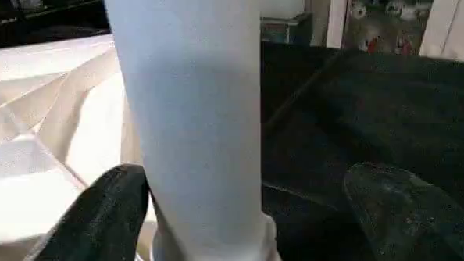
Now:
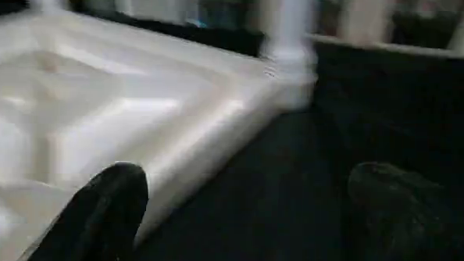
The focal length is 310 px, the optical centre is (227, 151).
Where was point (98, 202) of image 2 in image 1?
on the gripper
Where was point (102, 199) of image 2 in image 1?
on the gripper
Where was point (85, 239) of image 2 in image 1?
on the gripper
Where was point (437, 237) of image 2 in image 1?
on the gripper
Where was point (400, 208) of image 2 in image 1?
on the gripper
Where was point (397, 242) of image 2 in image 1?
on the gripper
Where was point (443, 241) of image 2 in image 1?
on the gripper
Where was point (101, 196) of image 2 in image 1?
on the gripper
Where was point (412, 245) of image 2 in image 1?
on the gripper
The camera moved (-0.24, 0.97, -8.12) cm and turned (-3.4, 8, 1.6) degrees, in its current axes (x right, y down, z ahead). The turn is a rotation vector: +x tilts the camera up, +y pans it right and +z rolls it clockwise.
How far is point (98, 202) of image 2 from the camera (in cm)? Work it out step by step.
In image 1: it moves with the camera, so can't triangulate
Estimated depth ≈ 7.0 cm
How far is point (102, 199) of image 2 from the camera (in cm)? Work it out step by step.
In image 1: it moves with the camera, so can't triangulate
Estimated depth ≈ 7.1 cm
